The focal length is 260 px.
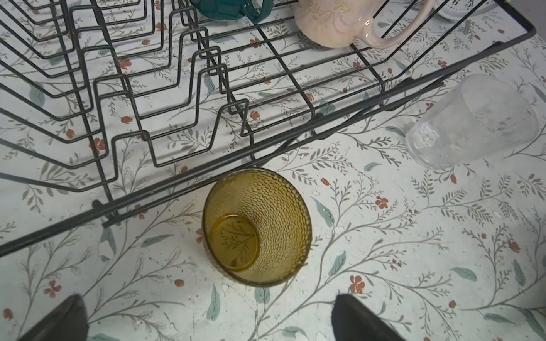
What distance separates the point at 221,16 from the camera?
11.65 inches

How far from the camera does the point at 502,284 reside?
30.2cm

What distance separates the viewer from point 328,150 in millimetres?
301

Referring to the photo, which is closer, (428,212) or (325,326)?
(325,326)

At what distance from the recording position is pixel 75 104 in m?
0.229

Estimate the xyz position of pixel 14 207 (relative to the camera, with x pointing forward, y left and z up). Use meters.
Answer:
(0.183, 0.223, -0.031)

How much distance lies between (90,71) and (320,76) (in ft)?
0.892

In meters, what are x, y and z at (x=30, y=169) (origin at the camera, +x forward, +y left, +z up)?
(0.196, 0.221, 0.000)

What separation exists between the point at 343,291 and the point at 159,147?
0.210 metres

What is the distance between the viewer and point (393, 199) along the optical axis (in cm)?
30.3

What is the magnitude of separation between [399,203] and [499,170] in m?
0.144

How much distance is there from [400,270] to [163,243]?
21.9cm

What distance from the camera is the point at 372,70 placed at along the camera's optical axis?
36.7cm

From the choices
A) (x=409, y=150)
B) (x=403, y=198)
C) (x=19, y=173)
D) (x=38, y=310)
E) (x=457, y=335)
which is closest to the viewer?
(x=38, y=310)

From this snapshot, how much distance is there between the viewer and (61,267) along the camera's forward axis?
0.181 m

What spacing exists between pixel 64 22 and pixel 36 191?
199 mm

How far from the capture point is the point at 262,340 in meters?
0.213

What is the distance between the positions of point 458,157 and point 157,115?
31.3 cm

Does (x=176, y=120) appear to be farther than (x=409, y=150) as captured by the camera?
No

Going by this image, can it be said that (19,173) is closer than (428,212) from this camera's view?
Yes

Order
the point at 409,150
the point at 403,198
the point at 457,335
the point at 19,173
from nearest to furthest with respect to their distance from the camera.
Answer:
the point at 19,173
the point at 457,335
the point at 403,198
the point at 409,150

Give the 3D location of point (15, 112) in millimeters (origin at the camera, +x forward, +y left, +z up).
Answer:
(208, 254, 54)

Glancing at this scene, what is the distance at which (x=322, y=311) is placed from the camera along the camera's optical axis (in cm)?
23.6
